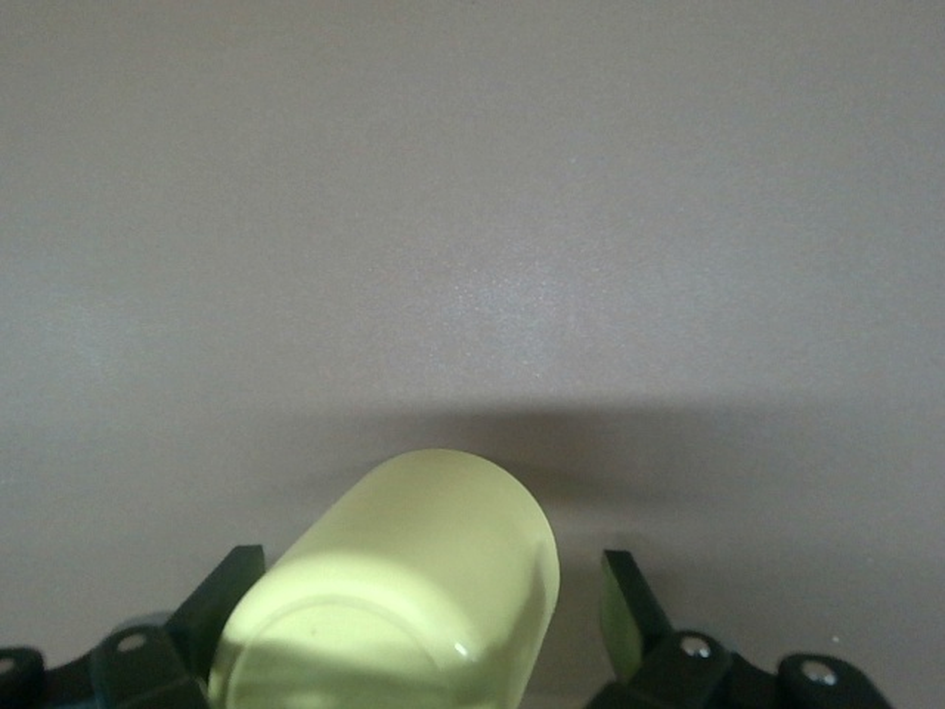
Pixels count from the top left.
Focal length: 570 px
- how far away is the yellow cup located at (406, 593) from the camera in this shot
(in m)
- The camera is 0.104 m from the yellow cup located at (406, 593).
